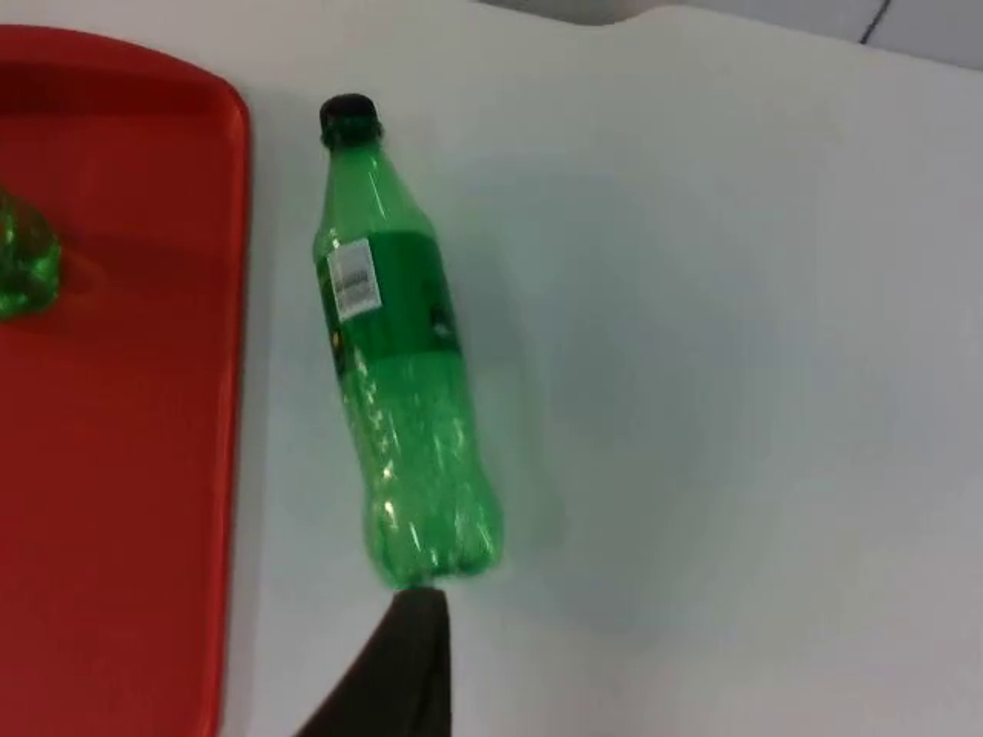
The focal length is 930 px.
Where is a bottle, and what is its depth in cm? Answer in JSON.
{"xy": [432, 505], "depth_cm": 40.8}
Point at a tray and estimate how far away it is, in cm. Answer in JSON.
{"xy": [125, 138], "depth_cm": 50.4}
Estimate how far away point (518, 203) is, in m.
0.505
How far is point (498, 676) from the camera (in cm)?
43.5
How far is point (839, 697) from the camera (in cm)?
43.9
